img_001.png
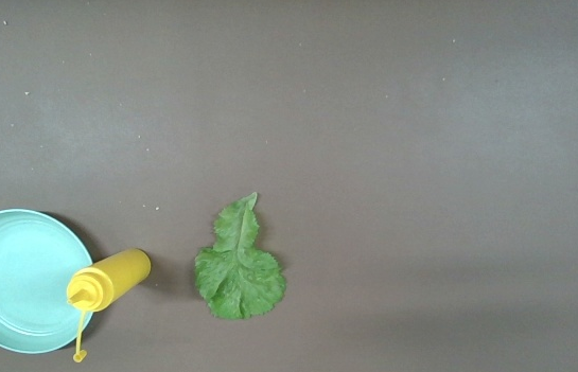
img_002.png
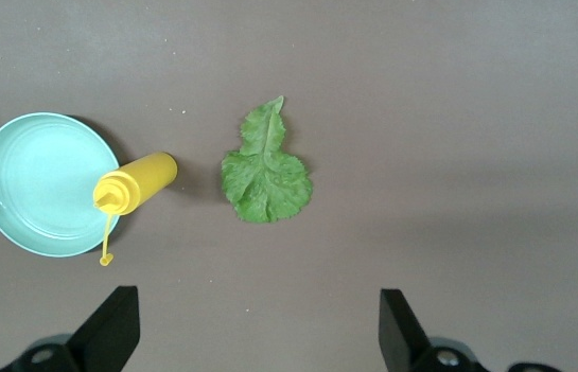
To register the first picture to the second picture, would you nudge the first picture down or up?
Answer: up
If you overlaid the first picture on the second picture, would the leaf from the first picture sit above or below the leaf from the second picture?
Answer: below
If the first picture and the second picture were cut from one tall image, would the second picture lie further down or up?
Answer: down
